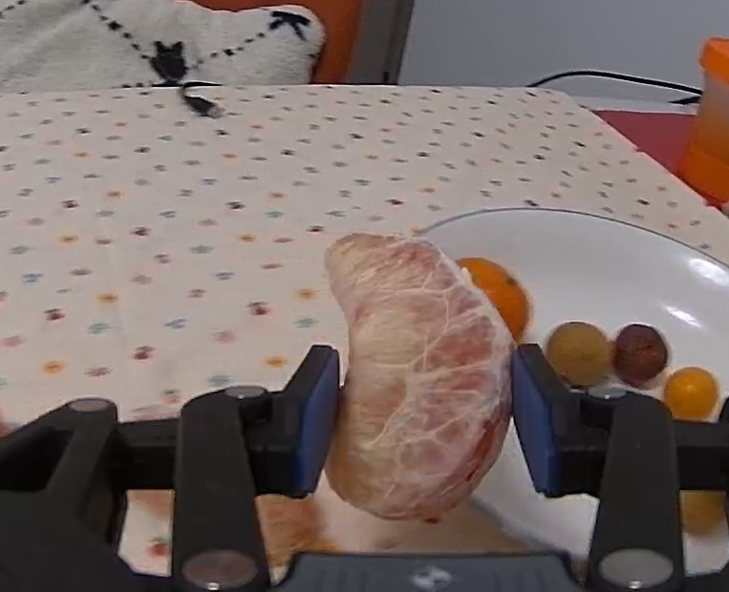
extra camera distance the surface at 567,83 compared to the surface at 122,164 ... 90.7cm
extra camera distance the surface at 96,167 compared to the surface at 609,350 ... 9.7cm
extra camera distance the surface at 498,124 compared to the surface at 160,407 ... 25.7cm
direct distance the surface at 36,319–the surface at 160,407 ... 7.2cm
straight-line distance the surface at 96,167 to the surface at 567,83 ... 111.6cm
